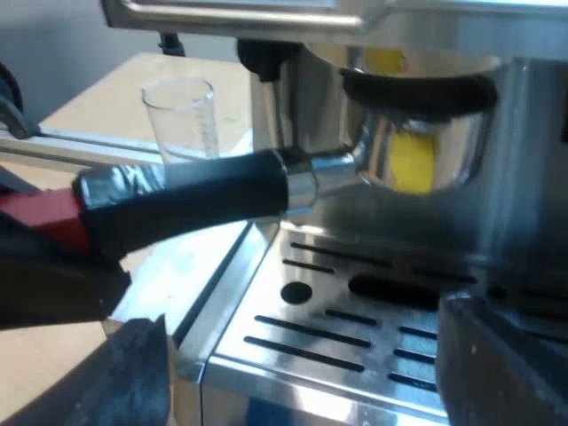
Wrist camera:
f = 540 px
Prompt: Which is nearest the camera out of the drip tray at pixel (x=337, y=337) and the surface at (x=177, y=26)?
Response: The surface at (x=177, y=26)

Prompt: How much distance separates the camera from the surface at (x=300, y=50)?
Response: 29.3 centimeters

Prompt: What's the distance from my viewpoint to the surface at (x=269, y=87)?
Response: 29.8 centimeters

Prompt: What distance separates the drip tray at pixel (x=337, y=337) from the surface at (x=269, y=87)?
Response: 14.1 centimeters

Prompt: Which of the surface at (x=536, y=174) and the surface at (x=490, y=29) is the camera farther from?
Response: The surface at (x=536, y=174)

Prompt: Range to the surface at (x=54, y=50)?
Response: 122.5 centimeters

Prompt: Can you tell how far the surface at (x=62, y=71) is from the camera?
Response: 125.6 centimeters

